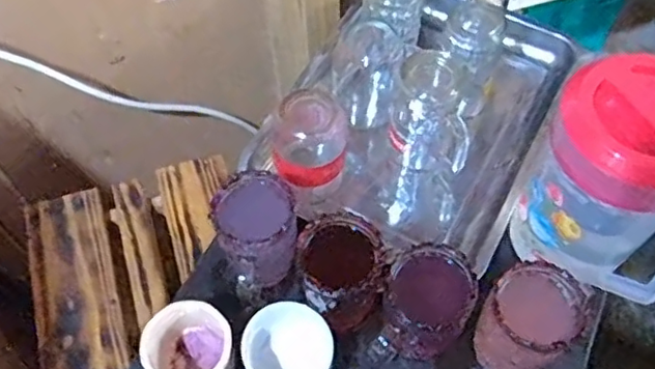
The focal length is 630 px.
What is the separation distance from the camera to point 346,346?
612mm

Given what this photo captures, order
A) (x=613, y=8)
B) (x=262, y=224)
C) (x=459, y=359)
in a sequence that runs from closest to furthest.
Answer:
(x=262, y=224) → (x=459, y=359) → (x=613, y=8)

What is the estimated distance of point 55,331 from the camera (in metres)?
0.745

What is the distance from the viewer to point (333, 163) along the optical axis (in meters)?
0.652

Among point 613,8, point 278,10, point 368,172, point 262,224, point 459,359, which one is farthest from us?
point 613,8

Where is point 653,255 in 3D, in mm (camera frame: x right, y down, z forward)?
(455, 99, 876)

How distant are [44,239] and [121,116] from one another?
8.55 inches

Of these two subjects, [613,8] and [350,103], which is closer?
[350,103]

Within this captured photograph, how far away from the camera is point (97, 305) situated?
2.517 feet

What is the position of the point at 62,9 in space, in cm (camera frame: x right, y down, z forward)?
(-32.5, -21.4, 77.0)

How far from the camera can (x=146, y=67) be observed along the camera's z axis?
0.868m

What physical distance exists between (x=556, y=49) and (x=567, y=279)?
1.206 feet

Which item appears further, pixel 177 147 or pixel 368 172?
pixel 177 147

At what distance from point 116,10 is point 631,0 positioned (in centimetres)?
116.9

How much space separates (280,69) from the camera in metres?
0.938

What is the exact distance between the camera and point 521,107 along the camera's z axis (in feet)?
2.516

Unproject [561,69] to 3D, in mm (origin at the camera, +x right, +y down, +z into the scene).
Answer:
(294, -144, 789)

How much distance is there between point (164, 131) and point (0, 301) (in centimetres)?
33.7

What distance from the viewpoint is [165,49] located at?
85.6cm

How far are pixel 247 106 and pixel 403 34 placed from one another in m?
0.333

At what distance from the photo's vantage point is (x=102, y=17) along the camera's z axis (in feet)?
2.603

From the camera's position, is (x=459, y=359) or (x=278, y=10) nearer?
(x=459, y=359)

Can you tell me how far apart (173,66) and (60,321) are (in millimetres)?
371
